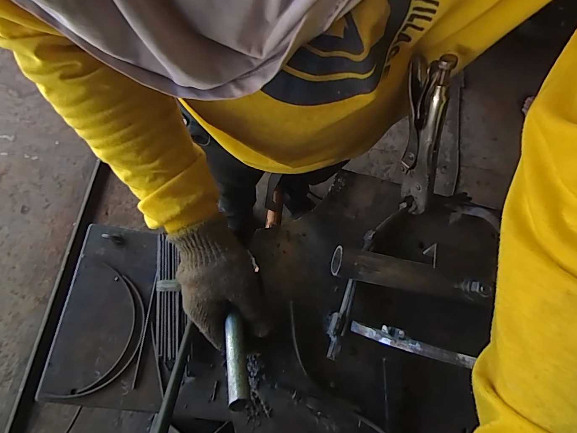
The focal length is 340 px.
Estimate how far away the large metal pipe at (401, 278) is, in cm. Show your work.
Opposite edges: (331, 259), (493, 294)
Actual size across the view ~ 17.4 cm
Apparent size = sqrt((493 - 331)**2 + (294 - 259)**2) = 166 px
Distance from the camera = focal length * actual size / apparent size = 340 * 17.4 / 166 = 35.6 cm
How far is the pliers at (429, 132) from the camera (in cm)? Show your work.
Opposite edges: (444, 54), (415, 215)
Actual size across the view ~ 16.1 cm
Apparent size = sqrt((444 - 415)**2 + (215 - 54)**2) = 164 px
Distance from the camera = focal length * actual size / apparent size = 340 * 16.1 / 164 = 33.4 cm
